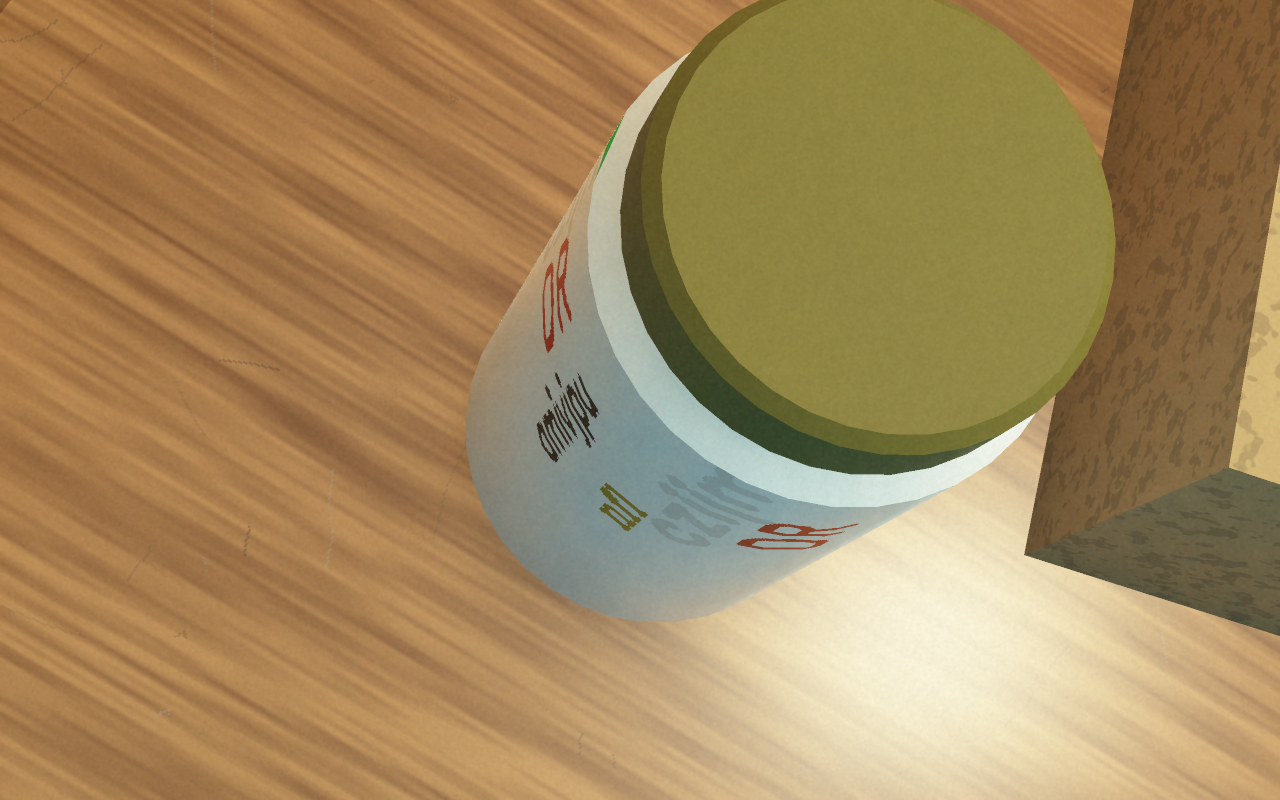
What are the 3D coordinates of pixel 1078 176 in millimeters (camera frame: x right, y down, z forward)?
(55, -28, 253)

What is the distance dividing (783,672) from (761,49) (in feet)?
0.48

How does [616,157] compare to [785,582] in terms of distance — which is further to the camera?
[785,582]

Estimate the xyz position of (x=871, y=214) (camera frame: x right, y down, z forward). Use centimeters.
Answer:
(2.8, -2.2, 24.5)

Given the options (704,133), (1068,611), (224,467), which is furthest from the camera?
(1068,611)

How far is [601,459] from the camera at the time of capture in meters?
0.28

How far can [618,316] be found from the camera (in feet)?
0.83

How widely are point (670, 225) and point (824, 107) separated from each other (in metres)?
0.03

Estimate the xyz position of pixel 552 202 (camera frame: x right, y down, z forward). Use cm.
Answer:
(-1.6, -3.6, 37.2)

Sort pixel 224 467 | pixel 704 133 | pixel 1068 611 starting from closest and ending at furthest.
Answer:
pixel 704 133 < pixel 224 467 < pixel 1068 611

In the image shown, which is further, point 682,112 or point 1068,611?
point 1068,611

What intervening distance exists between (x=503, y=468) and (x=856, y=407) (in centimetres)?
10.0

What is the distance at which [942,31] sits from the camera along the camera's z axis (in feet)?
0.83

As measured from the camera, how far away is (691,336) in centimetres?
23.7

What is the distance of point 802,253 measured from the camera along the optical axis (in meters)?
0.24

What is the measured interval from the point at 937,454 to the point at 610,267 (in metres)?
0.05

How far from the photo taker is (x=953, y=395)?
0.792ft

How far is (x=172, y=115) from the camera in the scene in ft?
1.18

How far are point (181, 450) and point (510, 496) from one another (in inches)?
2.34

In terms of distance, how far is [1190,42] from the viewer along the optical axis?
0.38m

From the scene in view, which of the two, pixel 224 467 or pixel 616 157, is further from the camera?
pixel 224 467

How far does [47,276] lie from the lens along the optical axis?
34.7 centimetres

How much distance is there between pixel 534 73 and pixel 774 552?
0.13m
